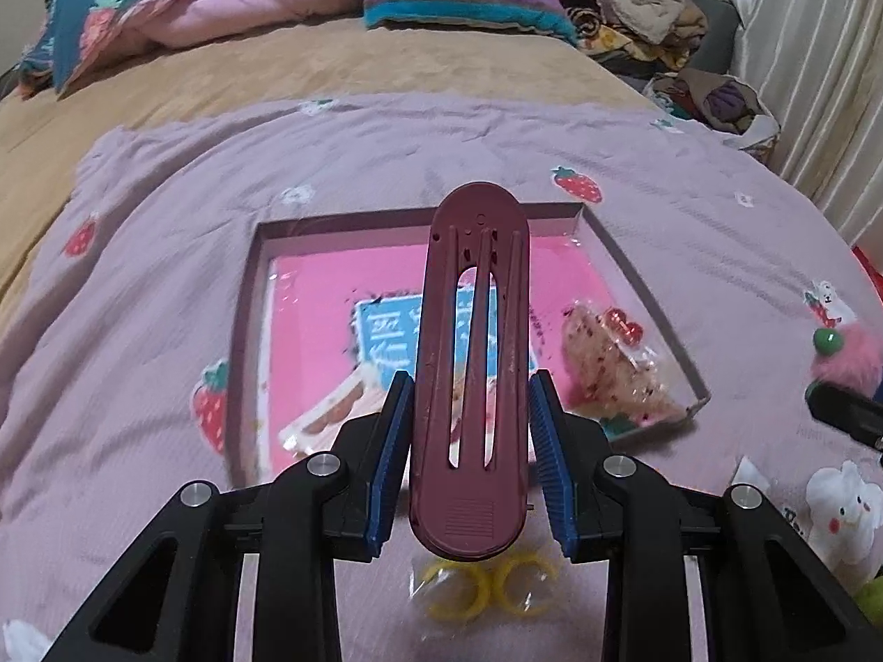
The long maroon hair clip is how far from the camera? -> 4.8 inches
Measure the width of the long maroon hair clip from the image. -> 1.2 inches
Who's farther from the camera here, the bag or the shallow pink-lined box? -> The shallow pink-lined box
